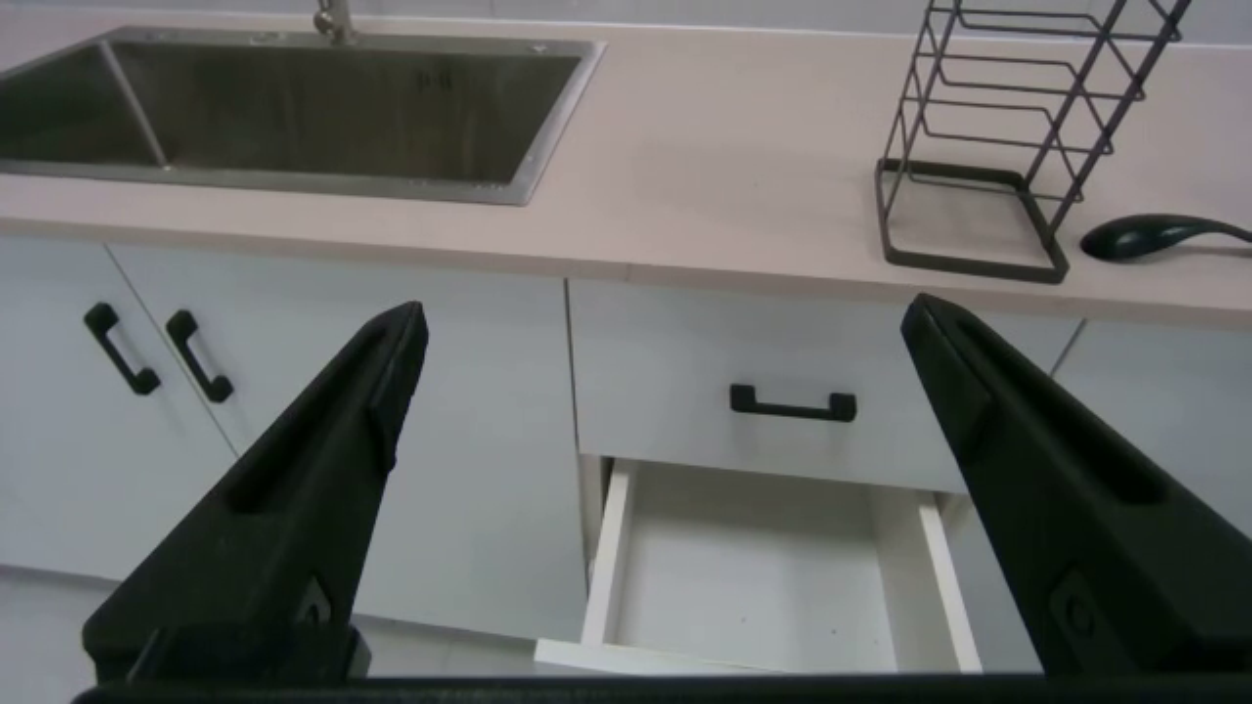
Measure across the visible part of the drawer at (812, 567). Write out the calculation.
Physical size ≈ 31.7 cm
Edge pixels: (595, 567), (951, 567)
Size in the image = 951 − 595 = 356 px
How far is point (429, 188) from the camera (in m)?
0.510
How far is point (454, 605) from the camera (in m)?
0.825
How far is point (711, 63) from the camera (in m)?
0.756
